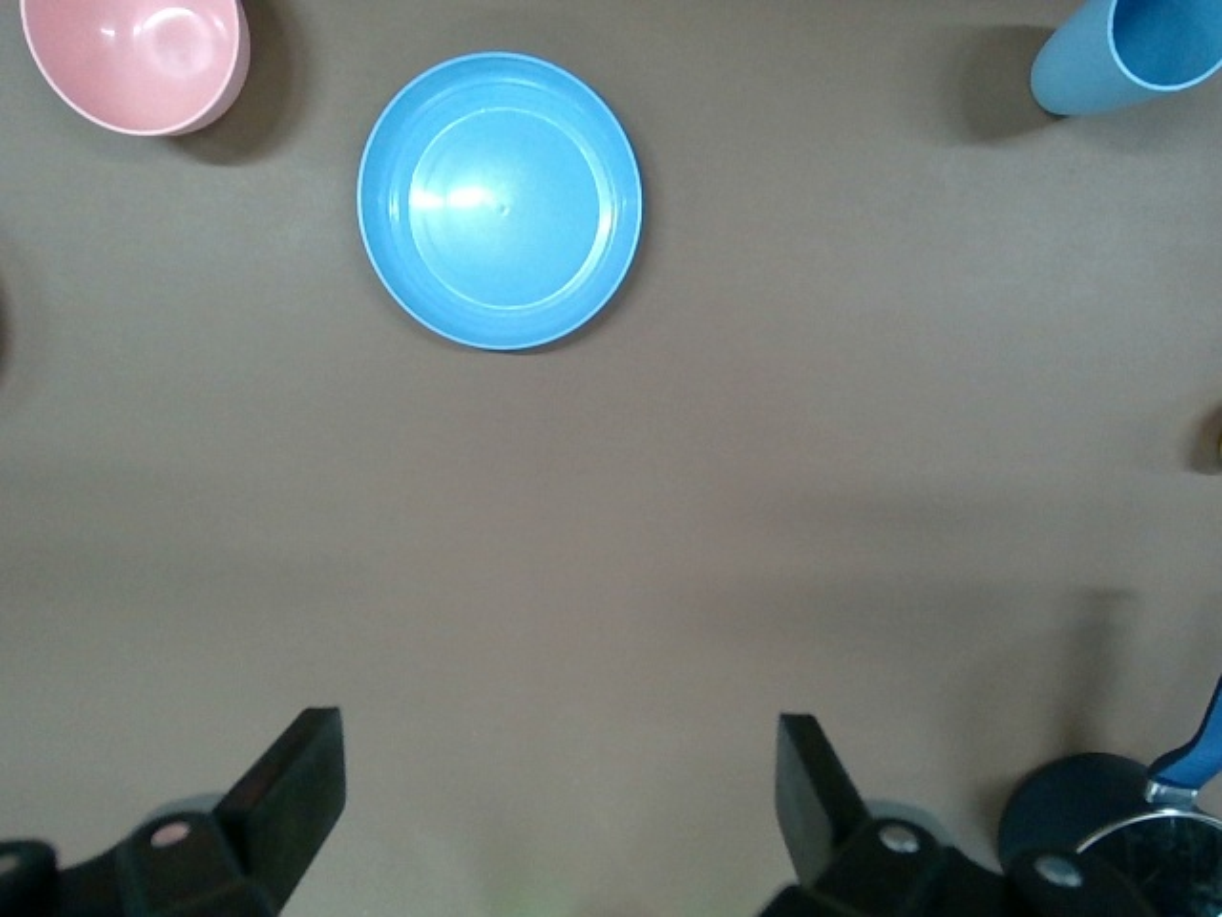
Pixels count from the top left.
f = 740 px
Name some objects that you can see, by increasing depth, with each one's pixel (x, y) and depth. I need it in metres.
1. blue cup: [1110, 54]; 0.435 m
2. pink bowl: [134, 67]; 0.507 m
3. blue plate: [501, 201]; 0.531 m
4. saucepan with blue handle: [1146, 822]; 0.543 m

